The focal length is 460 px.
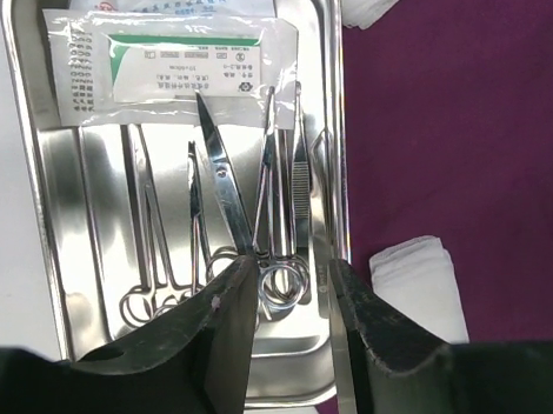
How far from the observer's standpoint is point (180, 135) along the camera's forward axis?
273 mm

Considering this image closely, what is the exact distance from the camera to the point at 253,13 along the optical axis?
25.1 cm

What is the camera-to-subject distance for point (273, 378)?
0.276 m

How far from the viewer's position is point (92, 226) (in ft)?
0.933

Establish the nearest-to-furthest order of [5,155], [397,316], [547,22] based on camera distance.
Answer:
[397,316]
[547,22]
[5,155]

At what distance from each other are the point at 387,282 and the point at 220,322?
19.5cm

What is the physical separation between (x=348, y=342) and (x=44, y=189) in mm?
207

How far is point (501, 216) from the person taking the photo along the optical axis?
0.271 m

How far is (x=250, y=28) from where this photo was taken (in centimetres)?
25.1

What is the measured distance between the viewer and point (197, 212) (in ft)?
0.916

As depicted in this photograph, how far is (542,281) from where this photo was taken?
277 mm

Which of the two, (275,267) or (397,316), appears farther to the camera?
(275,267)

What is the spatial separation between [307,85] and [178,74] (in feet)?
0.235

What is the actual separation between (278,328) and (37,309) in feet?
0.497

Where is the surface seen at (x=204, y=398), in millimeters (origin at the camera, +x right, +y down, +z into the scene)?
(-12, 31, 74)

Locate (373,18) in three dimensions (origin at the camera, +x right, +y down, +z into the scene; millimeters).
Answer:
(54, -104, 252)

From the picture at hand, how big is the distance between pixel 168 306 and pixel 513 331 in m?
0.220

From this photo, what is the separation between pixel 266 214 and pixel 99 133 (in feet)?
0.353

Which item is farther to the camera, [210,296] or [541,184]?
[541,184]

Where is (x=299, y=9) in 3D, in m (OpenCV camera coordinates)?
(0.013, -0.109, 0.256)

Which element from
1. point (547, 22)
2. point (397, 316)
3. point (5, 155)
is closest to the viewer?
point (397, 316)

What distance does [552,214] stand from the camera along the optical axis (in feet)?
0.884
